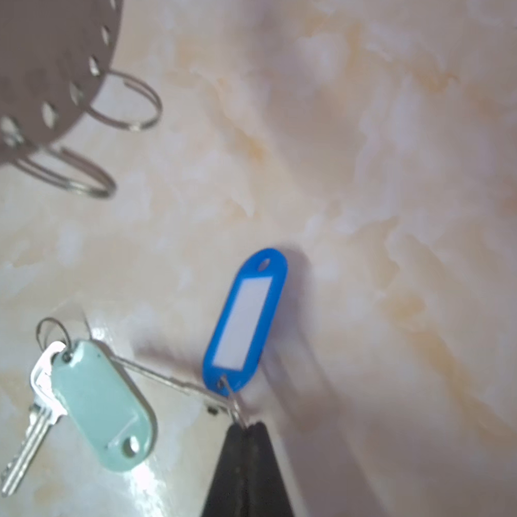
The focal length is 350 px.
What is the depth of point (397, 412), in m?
0.110
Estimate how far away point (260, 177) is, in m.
0.137
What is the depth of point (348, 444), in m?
0.111
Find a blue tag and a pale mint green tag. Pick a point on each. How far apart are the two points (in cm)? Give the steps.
Blue tag: pixel (239, 340), depth ≈ 11.7 cm
Pale mint green tag: pixel (98, 393), depth ≈ 12.8 cm
Gap in the image plane ≈ 5.6 cm
Depth gap = 12.8 − 11.7 = 1.1 cm
Straight-line distance = √(gap in the image plane² + depth gap²) = √(5.6² + 1.1²) = 5.7 cm
